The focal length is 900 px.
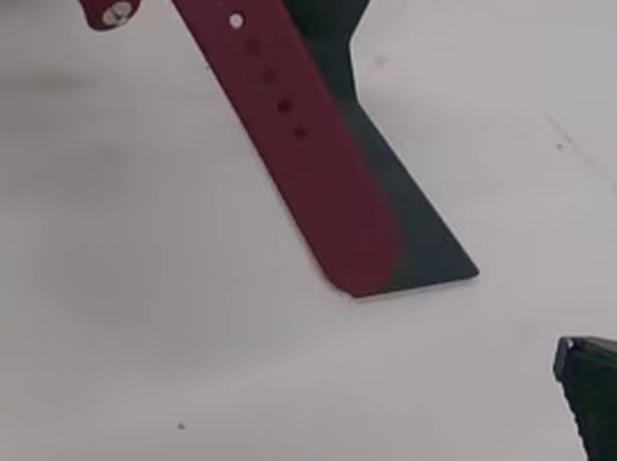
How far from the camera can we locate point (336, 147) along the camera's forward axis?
0.269m

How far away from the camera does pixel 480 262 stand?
354 mm

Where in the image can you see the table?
(99, 191)

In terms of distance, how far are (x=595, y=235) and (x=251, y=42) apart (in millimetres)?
205

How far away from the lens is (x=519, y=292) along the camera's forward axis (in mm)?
350

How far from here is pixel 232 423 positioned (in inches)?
10.13

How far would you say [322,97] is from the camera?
259mm

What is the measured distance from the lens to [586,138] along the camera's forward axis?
44.5cm

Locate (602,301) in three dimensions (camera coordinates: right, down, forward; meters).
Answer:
(0.110, 0.028, 0.364)

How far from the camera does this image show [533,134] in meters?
0.430

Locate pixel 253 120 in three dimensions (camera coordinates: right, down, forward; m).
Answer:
(-0.016, -0.030, 0.254)

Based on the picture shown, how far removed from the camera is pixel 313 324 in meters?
0.296

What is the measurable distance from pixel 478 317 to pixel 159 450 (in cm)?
13.6
